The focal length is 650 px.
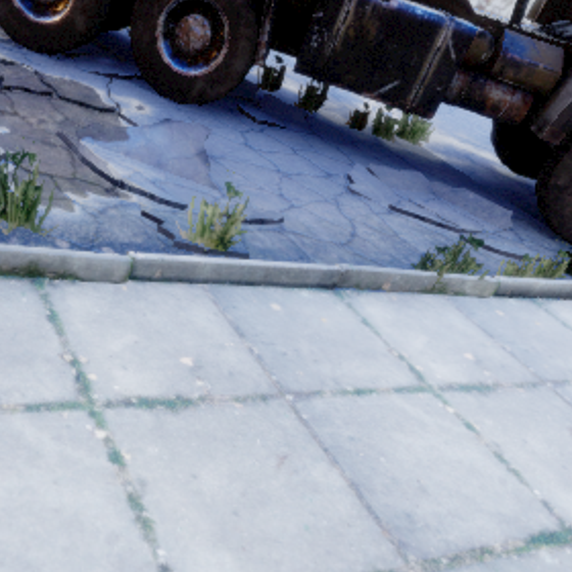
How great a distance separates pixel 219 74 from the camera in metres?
6.85

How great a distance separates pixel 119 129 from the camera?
545 centimetres

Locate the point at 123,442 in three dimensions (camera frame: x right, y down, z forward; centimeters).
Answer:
(-65, 62, 247)

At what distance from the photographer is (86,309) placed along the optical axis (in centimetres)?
317

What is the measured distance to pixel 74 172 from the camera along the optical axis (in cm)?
460

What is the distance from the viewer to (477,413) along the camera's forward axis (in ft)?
12.3

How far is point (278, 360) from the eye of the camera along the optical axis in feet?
11.3

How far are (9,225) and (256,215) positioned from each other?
1.97m

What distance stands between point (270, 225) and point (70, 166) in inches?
60.4

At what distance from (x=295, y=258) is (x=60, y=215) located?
1.64 metres

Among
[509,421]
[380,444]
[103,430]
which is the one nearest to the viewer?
[103,430]

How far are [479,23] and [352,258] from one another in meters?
3.42

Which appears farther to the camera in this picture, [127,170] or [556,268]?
[556,268]

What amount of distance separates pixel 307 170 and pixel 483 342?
2.73 meters

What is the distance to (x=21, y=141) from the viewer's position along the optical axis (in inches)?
186

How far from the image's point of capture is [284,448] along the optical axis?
284cm

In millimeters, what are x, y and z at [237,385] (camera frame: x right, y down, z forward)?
(-244, 482, 3116)

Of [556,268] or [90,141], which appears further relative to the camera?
[556,268]

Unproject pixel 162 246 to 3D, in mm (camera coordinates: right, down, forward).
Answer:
(-795, -240, 4101)

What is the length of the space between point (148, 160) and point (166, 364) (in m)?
2.70

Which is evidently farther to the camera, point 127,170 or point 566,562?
point 127,170

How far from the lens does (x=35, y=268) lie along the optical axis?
3215mm

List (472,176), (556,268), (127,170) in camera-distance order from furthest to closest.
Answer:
(472,176)
(556,268)
(127,170)
